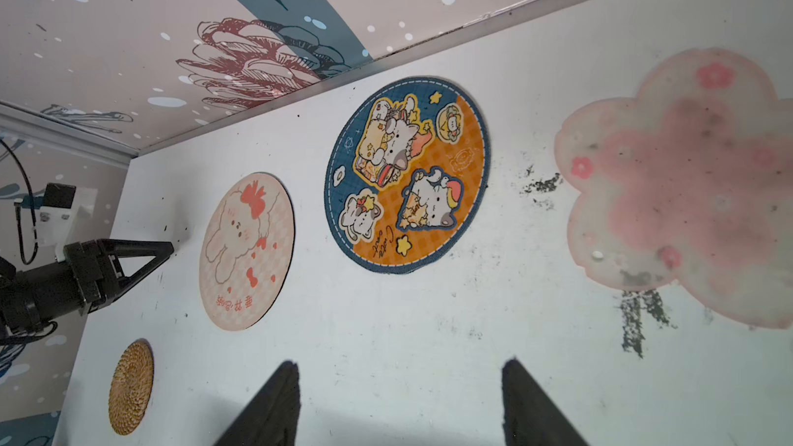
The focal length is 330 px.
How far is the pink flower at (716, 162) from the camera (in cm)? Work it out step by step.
Real size ~ 13.7 cm
Opposite edges: (683, 286), (745, 58)
Size in pixels = sqrt((745 - 683)**2 + (286 - 58)**2) = 236 px
Distance from the camera = focal length * real size / size in pixels = 330 * 13.7 / 236 = 19.2 cm
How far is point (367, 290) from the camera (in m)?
0.303
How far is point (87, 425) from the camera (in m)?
0.498
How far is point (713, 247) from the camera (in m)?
0.189
